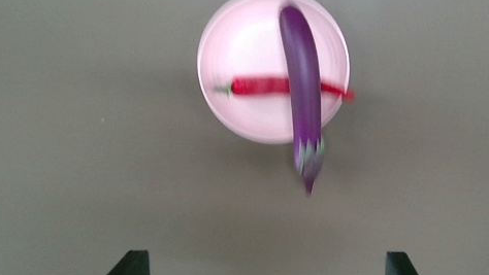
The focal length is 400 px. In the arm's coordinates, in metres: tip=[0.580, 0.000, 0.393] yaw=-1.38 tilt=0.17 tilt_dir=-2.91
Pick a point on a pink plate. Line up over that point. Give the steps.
Pink plate: pixel (241, 40)
Spot straight below the gripper: (284, 82)
Offset right in the image ≈ -0.054 m
Offset up in the image ≈ 0.055 m
Image right, in the arm's axes = (cos(yaw), sin(yaw)) = (cos(-1.38), sin(-1.38)) = (0.190, -0.982)
Image up, in the arm's axes = (-sin(yaw), cos(yaw)) = (0.982, 0.190)
Move = offset right * image right + offset up * image up = -0.054 * (0.190, -0.982) + 0.055 * (0.982, 0.190) = (0.044, 0.063) m
New position = tip + move = (0.580, 0.000) + (0.044, 0.063) = (0.624, 0.063) m
Distance to move = sqrt(0.044^2 + 0.063^2) = 0.077 m
Lined up already (within 0.02 m)? 0.077 >= 0.02, so no
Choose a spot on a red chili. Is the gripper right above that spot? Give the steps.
Red chili: pixel (266, 84)
Spot straight below the gripper: (284, 82)
Offset right in the image ≈ -0.023 m
Offset up in the image ≈ -0.004 m
Image right, in the arm's axes = (cos(yaw), sin(yaw)) = (cos(-1.38), sin(-1.38)) = (0.190, -0.982)
Image up, in the arm's axes = (-sin(yaw), cos(yaw)) = (0.982, 0.190)
Move = offset right * image right + offset up * image up = -0.023 * (0.190, -0.982) + (-0.004) * (0.982, 0.190) = (-0.008, 0.022) m
New position = tip + move = (0.580, 0.000) + (-0.008, 0.022) = (0.572, 0.022) m
Distance to move = sqrt((-0.008)^2 + 0.022^2) = 0.023 m
Lined up (within 0.02 m)? 0.023 >= 0.02, so no
